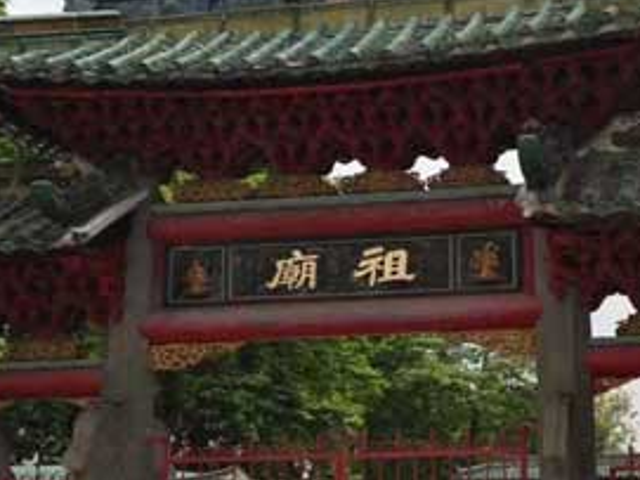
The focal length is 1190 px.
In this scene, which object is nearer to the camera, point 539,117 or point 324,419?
point 539,117

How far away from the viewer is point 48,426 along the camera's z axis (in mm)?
21144

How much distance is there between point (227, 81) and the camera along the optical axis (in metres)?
10.1

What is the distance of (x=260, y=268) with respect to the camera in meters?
10.6

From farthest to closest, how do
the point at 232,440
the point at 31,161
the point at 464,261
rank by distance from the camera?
the point at 232,440, the point at 31,161, the point at 464,261

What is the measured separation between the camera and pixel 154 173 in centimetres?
1120

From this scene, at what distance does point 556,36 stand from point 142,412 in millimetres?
4781

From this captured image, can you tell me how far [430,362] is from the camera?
36575 mm

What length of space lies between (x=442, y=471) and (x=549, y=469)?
78.4 feet

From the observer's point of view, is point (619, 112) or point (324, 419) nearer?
point (619, 112)

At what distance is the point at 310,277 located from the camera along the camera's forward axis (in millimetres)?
10425

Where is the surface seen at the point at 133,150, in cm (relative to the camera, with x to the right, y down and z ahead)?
(-170, -81, 1106)

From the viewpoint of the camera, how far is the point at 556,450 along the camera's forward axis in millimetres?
9033

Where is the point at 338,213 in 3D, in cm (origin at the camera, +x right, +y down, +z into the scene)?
(17, -22, 1045)

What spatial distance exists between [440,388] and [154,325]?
2633cm

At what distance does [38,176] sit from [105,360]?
7.42 ft

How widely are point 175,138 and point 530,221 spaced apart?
3.45 meters

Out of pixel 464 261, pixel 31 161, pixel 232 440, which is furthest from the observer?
pixel 232 440

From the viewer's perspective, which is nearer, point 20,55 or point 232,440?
point 20,55

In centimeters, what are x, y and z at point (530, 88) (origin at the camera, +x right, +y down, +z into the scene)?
(175, -125, 987)

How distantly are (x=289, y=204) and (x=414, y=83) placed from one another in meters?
1.59

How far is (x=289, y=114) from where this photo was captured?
411 inches

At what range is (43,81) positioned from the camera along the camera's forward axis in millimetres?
10412
